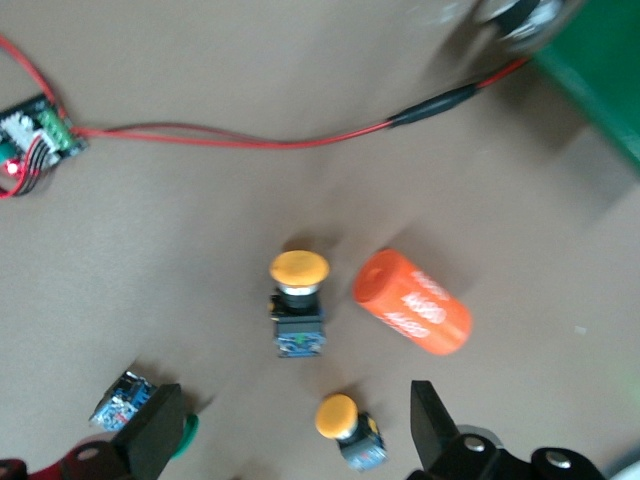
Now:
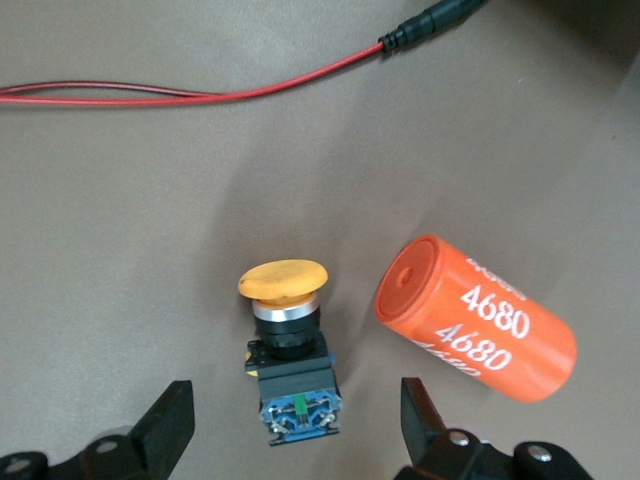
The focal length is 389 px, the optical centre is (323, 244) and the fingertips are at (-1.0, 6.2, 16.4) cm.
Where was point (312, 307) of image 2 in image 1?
[315, 288]
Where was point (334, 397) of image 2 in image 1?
[321, 337]
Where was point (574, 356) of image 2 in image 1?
[469, 332]
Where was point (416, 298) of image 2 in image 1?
[378, 292]
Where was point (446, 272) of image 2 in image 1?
[399, 282]
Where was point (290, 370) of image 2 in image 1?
[296, 320]
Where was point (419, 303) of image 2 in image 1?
[380, 295]
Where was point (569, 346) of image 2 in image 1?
[467, 327]
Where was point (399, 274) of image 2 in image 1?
[370, 270]
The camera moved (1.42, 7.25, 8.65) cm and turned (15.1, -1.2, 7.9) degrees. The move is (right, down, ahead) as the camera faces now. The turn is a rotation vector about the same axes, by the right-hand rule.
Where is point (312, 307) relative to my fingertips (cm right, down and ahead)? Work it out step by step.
Match in image 1: (315, 288)
Lens distortion: small
Without the rotation = (315, 288) rotated by (-15.1, 1.2, -7.9) degrees = (337, 397)
Shift in y = 397 - 307 = 90 px
Pixels from centre = 397 - 244 = 153 px
Depth = (focal length · move down - pixels from centre · move ahead) / shift = (389 · 7.25 - 153 · 8.65) / 90 = (2820.25 - 1323.45) / 90 = 1496.8 / 90 = 16.6 cm
Right of the camera = (x - centre x) · depth / focal length = (312 - 323) · 16.6 / 389 = -0.5 cm
Down from the camera = (y - centre y) · depth / focal length = (307 - 244) · 16.6 / 389 = 2.7 cm
From the fingertips = (right, down, depth) - fingertips = (-0.5, 2.7, 16.6) - (-1.0, 6.2, 16.4) = (0.5, -3.5, 0.2) cm
Between the fingers? no
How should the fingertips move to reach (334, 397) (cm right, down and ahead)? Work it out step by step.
Match in image 1: (321, 337)
Lens distortion: small
Without the rotation = (321, 337) rotated by (-15.1, 1.2, -7.9) degrees = (351, 454)
Shift in y = 454 - 397 = 57 px
Pixels from centre = 454 - 244 = 210 px
Depth = (focal length · move down - pixels from centre · move ahead) / shift = (389 · 7.25 - 210 · 8.65) / 57 = (2820.25 - 1816.5) / 57 = 1003.75 / 57 = 17.6 cm
Right of the camera = (x - centre x) · depth / focal length = (334 - 323) · 17.6 / 389 = 0.5 cm
Down from the camera = (y - centre y) · depth / focal length = (397 - 244) · 17.6 / 389 = 6.9 cm
From the fingertips = (right, down, depth) - fingertips = (0.5, 6.9, 17.6) - (-1.0, 6.2, 16.4) = (1.5, 0.7, 1.2) cm
Between the fingers? maybe
